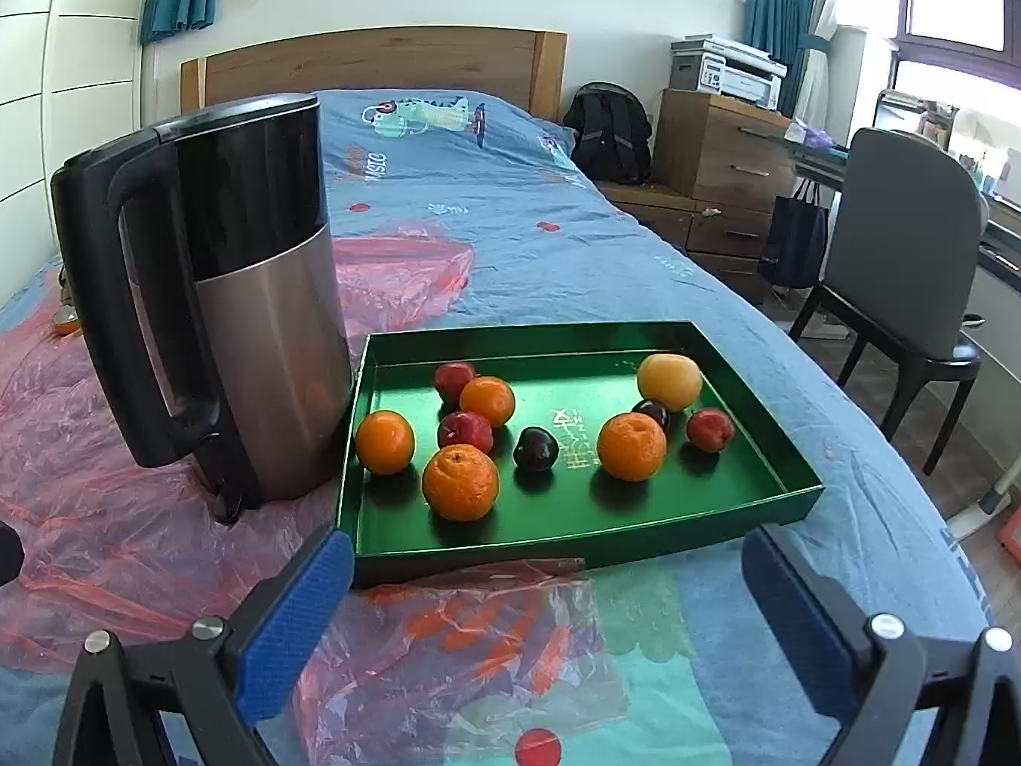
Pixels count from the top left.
Operator: How far should the jaws open to grab the orange located at (457, 477)?
1. 2.6 cm 2. 4.4 cm
Robot: 2
Operator: If you stretched a string from the small apple located at (709, 429) straight to the green tray located at (570, 374), how long would it be?
1. 26.1 cm 2. 13.3 cm
Robot: 2
Operator: What's farther from the viewpoint: the green tray or the orange located at (457, 477)?
1. the orange 2. the green tray
Robot: 2
